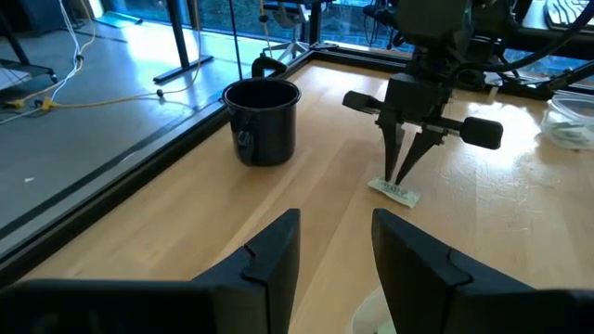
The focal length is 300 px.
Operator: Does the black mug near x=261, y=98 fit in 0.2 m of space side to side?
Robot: yep
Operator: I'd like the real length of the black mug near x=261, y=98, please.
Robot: Approximately 0.126 m.
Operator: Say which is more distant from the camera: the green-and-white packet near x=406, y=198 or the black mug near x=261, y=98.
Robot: the black mug
